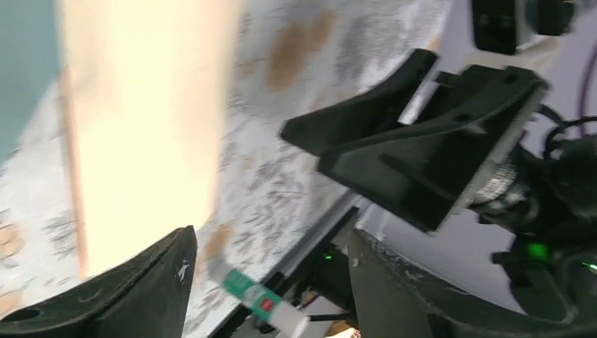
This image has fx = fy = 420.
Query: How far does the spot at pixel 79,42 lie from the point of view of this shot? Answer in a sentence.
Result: The picture puts the spot at pixel 79,42 at a depth of 158 mm.
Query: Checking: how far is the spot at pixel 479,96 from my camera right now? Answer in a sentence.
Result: The estimated depth of the spot at pixel 479,96 from the camera is 235 mm.
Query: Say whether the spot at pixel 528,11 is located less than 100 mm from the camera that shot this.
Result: no
